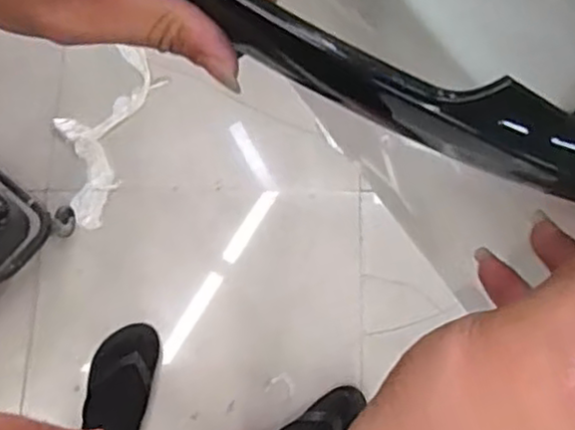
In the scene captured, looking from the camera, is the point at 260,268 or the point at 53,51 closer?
the point at 260,268

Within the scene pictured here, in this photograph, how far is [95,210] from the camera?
1393 millimetres

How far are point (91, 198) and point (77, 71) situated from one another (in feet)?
1.500

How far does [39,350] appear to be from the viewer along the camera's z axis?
4.439ft

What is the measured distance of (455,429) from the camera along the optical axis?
0.695 ft

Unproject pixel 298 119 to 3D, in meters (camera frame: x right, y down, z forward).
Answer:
(0.022, -0.188, 1.391)

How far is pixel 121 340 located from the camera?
1.308m

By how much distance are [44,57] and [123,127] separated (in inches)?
15.09

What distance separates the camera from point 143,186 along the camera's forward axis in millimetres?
1400

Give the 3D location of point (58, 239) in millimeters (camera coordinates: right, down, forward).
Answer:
(-440, 46, 1398)

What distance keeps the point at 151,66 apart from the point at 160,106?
0.084 m

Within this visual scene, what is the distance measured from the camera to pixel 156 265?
1.387 m

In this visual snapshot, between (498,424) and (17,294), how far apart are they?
4.684ft

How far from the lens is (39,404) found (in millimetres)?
1317

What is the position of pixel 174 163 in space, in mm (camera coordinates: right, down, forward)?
(-220, -101, 1402)

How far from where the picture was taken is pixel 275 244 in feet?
4.633

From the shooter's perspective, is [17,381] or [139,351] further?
[17,381]

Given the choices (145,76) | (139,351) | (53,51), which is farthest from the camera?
(53,51)

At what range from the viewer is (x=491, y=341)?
213 mm

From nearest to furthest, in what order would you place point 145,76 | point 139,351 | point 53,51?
point 139,351, point 145,76, point 53,51

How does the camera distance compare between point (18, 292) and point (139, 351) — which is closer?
point (139, 351)

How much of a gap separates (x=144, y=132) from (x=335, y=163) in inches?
15.26
